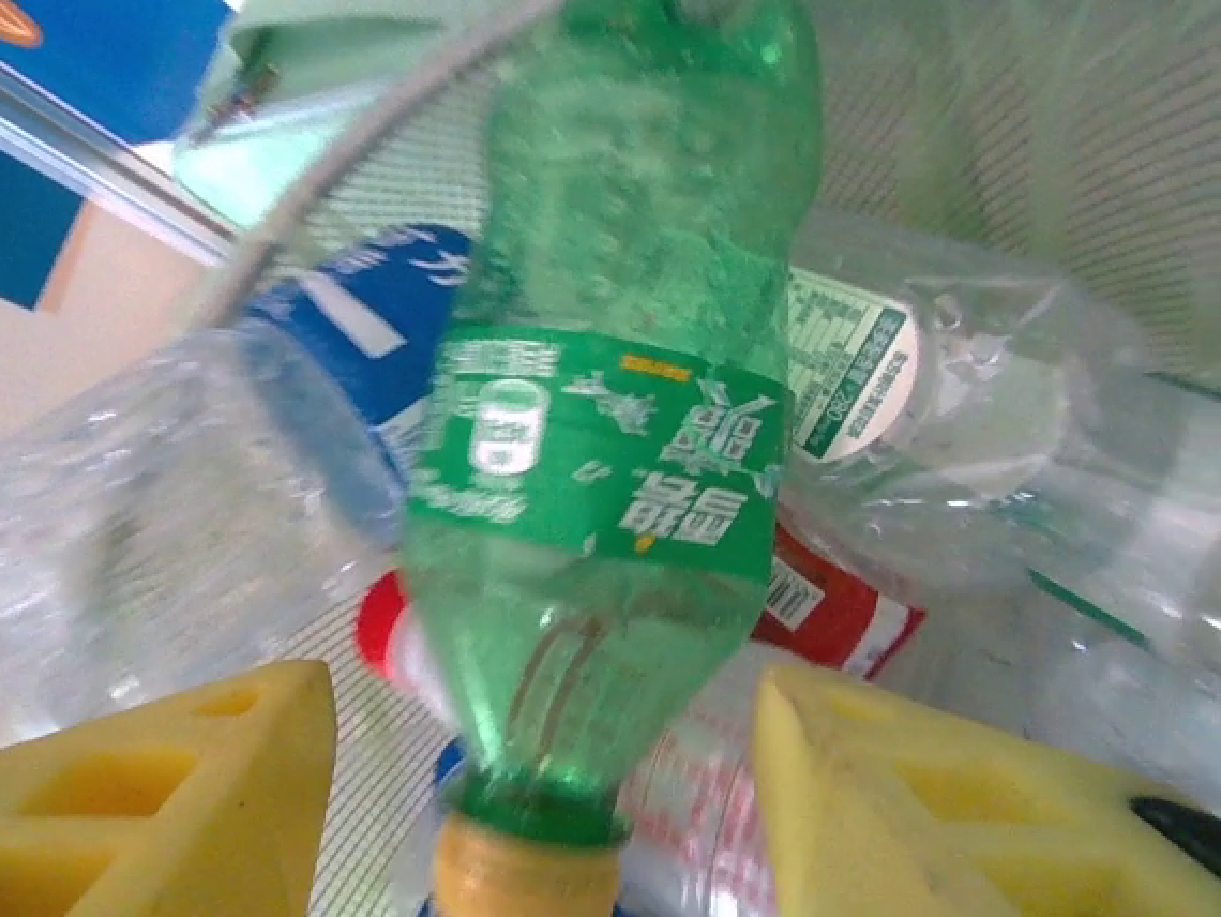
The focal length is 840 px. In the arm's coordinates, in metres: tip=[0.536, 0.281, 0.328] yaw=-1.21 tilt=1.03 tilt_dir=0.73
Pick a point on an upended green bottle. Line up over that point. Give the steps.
Upended green bottle: pixel (590, 536)
Where the gripper would land: (658, 727)
Offset right in the image ≈ -0.003 m
Offset up in the image ≈ 0.024 m
Image right, in the arm's axes = (cos(yaw), sin(yaw)) = (cos(-1.21), sin(-1.21)) = (0.353, -0.936)
Image up, in the arm's axes = (-sin(yaw), cos(yaw)) = (0.936, 0.353)
Move = offset right × image right + offset up × image up = -0.003 × (0.353, -0.936) + 0.024 × (0.936, 0.353) = (0.021, 0.011) m
Target = tip + move = (0.536, 0.281) + (0.021, 0.011) = (0.557, 0.292) m
Distance to move = √(0.021² + 0.011²) = 0.024 m
Lined up before the move (within 0.02 m)? 0.024 ≥ 0.02, so no
